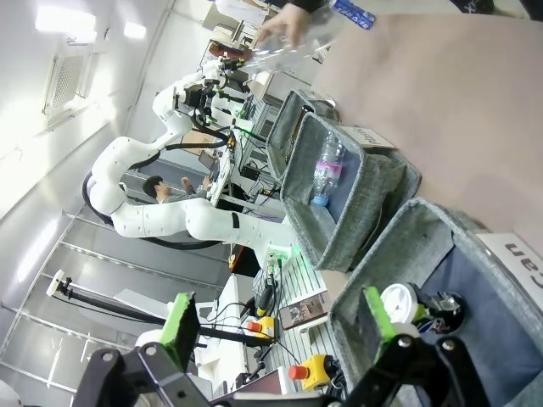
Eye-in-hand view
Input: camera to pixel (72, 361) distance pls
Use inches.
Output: Looking through the camera, pixel (72, 361) is about 97.7in away.
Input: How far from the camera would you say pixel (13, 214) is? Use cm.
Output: From where the picture was taken, pixel (13, 214) is about 237.7cm away.
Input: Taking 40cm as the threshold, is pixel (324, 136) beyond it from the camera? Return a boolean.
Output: true
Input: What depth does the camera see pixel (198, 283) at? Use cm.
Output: From the viewpoint of this photo, pixel (198, 283) is 439.4cm away.
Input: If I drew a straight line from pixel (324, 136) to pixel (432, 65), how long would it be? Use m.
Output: Pixel (432, 65) lies at a distance from pixel (324, 136) of about 0.289m.
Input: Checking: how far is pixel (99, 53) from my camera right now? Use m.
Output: Pixel (99, 53) lies at roughly 3.022m from the camera.
